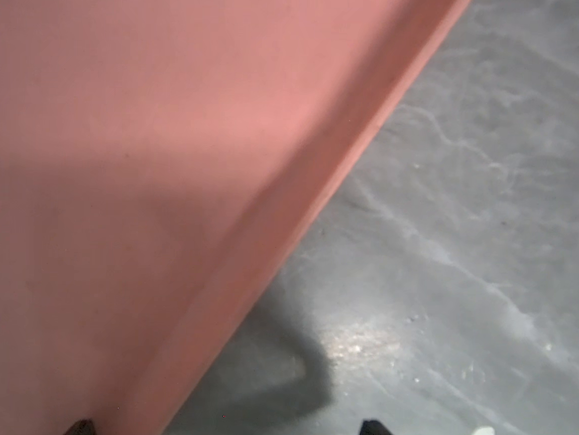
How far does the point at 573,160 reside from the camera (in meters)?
0.12

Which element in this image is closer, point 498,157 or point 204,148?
point 204,148

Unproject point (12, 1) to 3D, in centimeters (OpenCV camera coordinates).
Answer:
(-6.4, -4.7, 7.2)

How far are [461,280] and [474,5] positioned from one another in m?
0.07

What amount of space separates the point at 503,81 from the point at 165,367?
11.9cm

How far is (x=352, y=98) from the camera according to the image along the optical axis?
0.10m

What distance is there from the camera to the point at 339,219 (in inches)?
3.90

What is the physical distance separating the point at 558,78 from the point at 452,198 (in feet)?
0.14

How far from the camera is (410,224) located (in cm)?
10.5

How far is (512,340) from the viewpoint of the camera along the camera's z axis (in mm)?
121

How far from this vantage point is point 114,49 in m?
0.08

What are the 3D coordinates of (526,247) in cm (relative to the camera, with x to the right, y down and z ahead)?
(7.1, 1.0, 11.7)

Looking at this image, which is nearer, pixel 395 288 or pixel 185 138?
pixel 185 138

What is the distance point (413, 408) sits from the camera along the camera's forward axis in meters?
0.11

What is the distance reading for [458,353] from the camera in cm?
11.6

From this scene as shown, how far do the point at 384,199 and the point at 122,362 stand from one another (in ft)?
0.28

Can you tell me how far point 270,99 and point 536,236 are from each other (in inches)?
3.58

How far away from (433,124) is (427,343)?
61mm

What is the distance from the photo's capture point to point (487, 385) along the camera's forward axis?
4.74 inches

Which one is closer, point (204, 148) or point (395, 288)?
point (204, 148)

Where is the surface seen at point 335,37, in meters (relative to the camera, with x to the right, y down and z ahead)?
(0.010, -0.042, 0.092)
